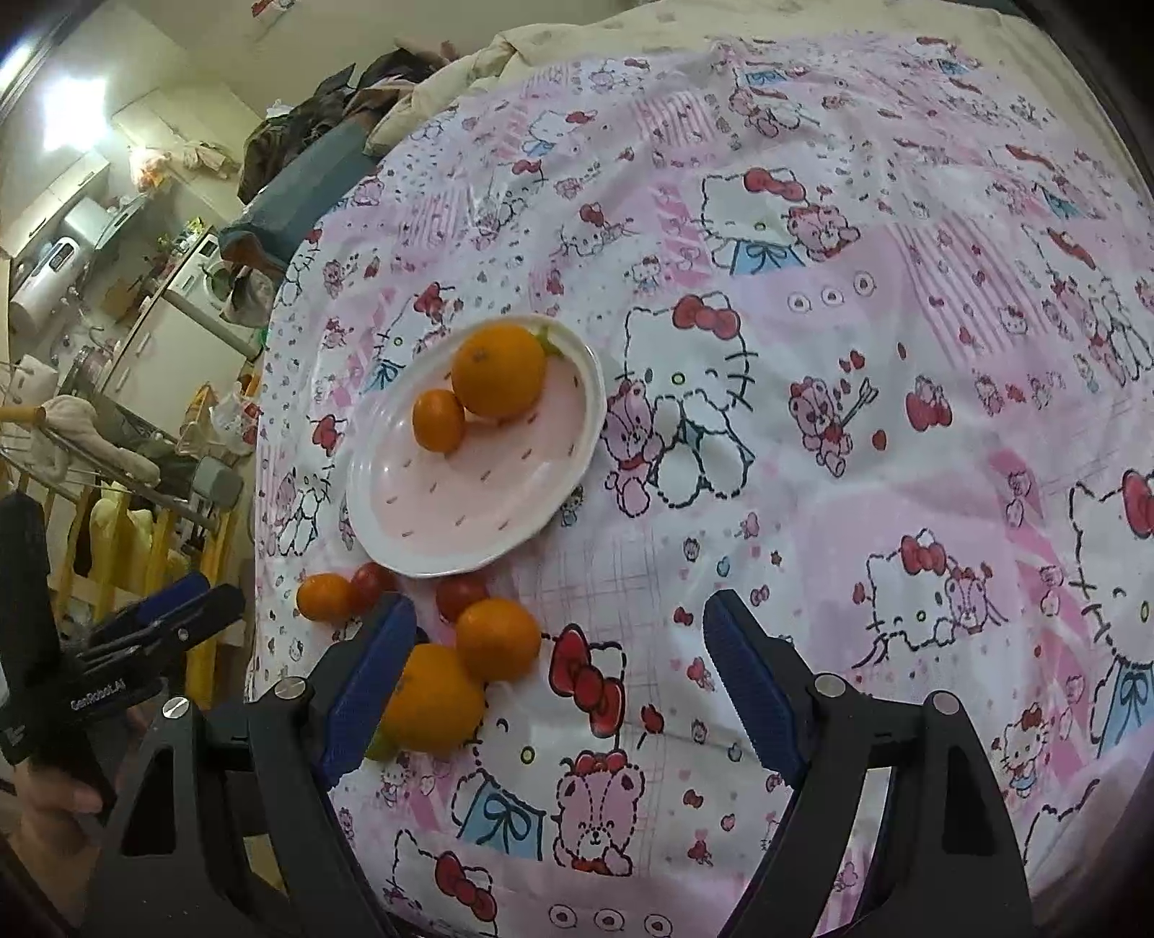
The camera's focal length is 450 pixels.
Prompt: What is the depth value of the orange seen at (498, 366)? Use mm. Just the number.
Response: 263

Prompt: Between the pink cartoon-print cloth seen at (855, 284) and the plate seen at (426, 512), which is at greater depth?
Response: plate

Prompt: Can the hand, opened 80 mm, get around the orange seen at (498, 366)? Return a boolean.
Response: True

